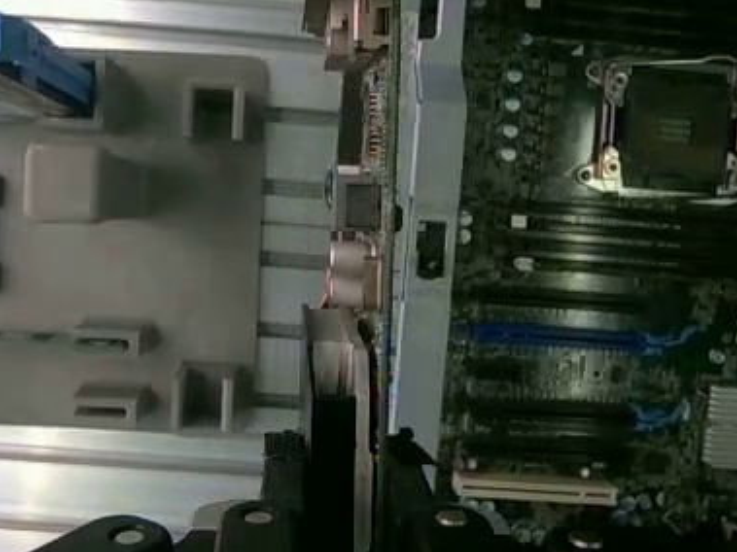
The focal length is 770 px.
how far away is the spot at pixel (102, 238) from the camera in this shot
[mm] Around 409 mm.
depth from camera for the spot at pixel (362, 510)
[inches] Estimated at 5.3 in.
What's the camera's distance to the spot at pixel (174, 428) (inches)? About 15.2 in.
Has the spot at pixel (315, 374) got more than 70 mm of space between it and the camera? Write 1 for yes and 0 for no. 1
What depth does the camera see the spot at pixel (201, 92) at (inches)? I'd say 14.7 in.
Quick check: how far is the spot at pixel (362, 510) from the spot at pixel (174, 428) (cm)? I'd say 27.2 cm.
